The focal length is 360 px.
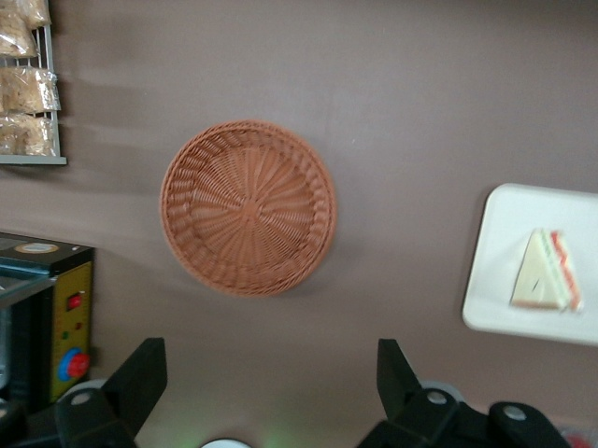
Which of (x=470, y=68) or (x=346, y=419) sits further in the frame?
(x=346, y=419)

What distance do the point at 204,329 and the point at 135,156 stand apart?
1.124 ft

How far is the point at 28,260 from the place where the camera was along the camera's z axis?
0.556 meters

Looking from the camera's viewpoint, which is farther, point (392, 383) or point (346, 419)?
point (346, 419)

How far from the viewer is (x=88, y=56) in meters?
0.609

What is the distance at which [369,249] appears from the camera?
65.3cm

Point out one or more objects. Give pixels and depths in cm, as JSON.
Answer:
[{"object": "sandwich", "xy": [545, 273], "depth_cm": 64.5}, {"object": "cream tray", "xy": [500, 290], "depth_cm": 65.4}, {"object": "reddish-brown woven basket", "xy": [249, 207], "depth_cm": 63.4}]

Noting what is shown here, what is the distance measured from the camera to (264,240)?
64.3cm

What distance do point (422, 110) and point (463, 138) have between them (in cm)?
8.5

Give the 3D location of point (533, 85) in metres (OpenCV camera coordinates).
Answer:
(0.382, -0.236, 0.592)

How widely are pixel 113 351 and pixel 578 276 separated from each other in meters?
0.882

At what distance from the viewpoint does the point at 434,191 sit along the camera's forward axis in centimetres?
62.9

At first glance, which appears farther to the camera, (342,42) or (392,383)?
(342,42)

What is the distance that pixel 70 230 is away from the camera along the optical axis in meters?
0.667

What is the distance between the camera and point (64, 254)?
60.4 centimetres

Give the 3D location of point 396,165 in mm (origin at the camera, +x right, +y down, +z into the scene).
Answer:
(164, -109, 624)

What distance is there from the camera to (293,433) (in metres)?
0.727

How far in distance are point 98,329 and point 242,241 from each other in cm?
34.4
